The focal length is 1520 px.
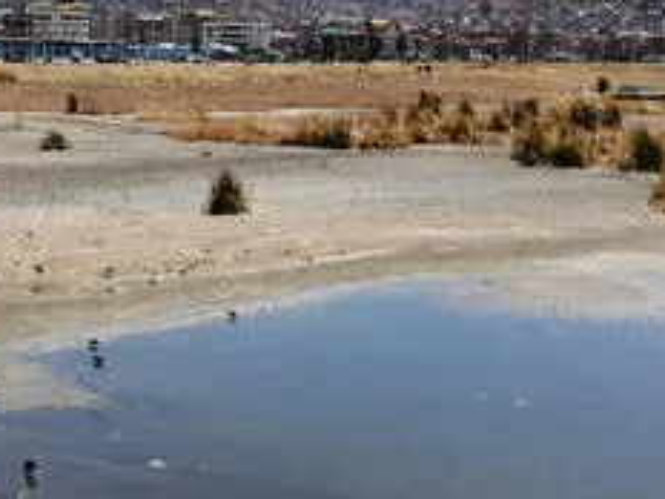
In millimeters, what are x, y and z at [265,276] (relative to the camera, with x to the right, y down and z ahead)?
(-1021, 411, 22897)

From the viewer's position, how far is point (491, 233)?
2812 cm

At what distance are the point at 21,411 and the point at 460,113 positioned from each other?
40.1 m

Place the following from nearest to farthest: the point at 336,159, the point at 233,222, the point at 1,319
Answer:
the point at 1,319, the point at 233,222, the point at 336,159

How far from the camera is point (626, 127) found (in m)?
55.5

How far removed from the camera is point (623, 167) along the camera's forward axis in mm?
41320

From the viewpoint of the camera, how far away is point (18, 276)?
21.9m

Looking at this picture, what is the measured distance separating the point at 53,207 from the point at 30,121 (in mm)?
23590

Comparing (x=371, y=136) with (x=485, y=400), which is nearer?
(x=485, y=400)

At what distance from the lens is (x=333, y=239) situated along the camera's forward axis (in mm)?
26683

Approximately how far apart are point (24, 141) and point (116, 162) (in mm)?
6696

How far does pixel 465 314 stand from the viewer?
823 inches

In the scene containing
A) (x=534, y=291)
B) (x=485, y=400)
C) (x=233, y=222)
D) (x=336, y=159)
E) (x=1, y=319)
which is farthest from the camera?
(x=336, y=159)

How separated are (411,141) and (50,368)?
31.8m

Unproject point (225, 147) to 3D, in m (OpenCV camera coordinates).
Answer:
(-3.16, -2.99, 44.40)

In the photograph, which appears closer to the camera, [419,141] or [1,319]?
[1,319]

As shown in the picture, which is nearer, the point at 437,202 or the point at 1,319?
the point at 1,319

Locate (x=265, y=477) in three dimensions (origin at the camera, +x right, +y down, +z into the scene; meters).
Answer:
(-0.58, 1.96, 13.03)

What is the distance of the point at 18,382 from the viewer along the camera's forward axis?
16.1 m

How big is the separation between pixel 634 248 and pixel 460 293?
236 inches

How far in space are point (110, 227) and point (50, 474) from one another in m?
14.4

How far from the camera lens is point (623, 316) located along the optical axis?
820 inches

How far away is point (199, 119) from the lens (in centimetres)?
5385
